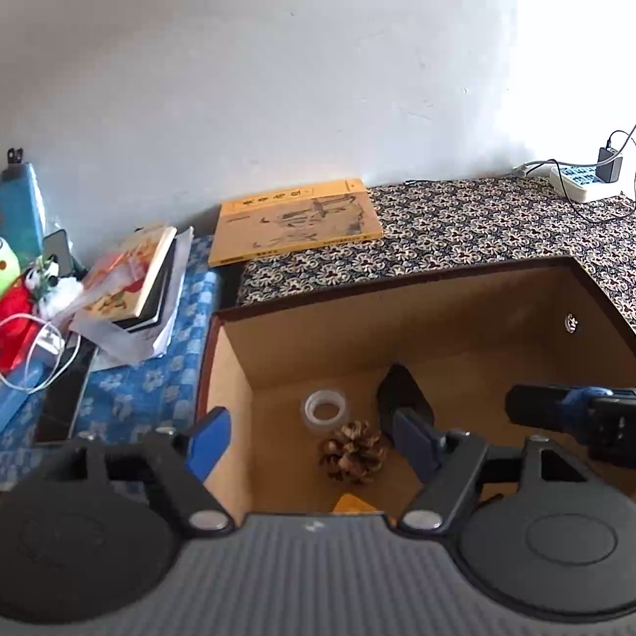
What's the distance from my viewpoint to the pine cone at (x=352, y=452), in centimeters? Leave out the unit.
25.4
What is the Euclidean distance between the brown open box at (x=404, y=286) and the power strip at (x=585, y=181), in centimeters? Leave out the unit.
52.9
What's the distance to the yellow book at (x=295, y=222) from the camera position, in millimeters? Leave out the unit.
525
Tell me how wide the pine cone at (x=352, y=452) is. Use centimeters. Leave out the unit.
4.8
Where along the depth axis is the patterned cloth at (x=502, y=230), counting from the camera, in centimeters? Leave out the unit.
47.3
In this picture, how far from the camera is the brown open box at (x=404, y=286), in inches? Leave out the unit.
10.7
